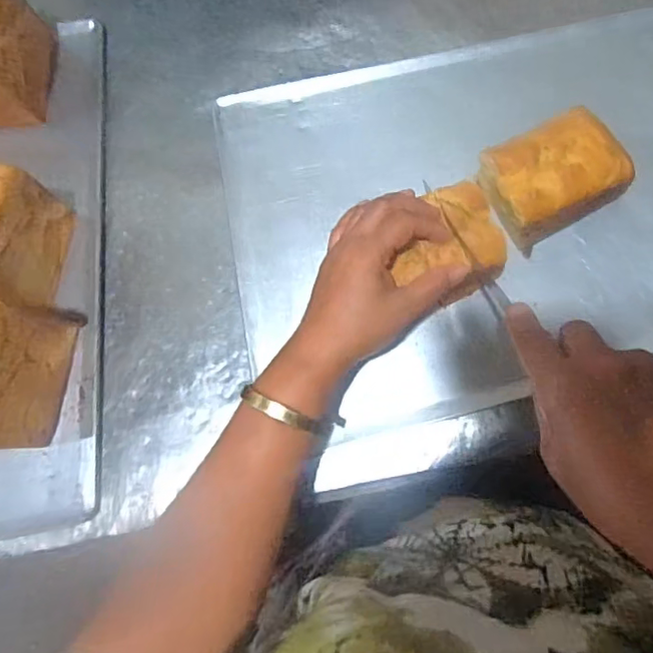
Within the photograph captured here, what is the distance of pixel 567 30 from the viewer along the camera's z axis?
19.15 inches

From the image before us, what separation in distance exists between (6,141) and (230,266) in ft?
0.758

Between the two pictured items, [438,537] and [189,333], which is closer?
[438,537]

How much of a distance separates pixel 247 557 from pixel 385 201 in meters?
0.240

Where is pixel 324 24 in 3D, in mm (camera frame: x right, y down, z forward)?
(-3, -309, 538)

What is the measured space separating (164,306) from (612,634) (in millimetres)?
392

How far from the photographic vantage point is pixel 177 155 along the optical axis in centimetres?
53.4

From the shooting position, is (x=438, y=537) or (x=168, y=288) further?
(x=168, y=288)

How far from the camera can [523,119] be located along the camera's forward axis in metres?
0.471

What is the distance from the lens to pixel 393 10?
1.721ft

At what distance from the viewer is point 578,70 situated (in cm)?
47.4

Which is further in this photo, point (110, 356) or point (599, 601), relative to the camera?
point (110, 356)

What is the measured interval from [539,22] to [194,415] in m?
0.481

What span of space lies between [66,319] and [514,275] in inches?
14.44

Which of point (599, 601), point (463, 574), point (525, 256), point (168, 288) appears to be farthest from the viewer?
point (168, 288)

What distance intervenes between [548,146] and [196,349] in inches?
12.94

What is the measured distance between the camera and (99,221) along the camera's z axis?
0.515 meters

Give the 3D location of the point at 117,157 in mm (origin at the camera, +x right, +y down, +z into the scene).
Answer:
(-189, -158, 530)

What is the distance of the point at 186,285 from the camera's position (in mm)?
508

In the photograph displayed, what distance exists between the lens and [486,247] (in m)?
0.397

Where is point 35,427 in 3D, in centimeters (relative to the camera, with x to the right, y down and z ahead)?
(-20.7, 6.8, 46.2)

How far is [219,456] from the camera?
368 mm

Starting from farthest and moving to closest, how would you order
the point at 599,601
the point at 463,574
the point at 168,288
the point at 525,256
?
the point at 168,288
the point at 525,256
the point at 463,574
the point at 599,601
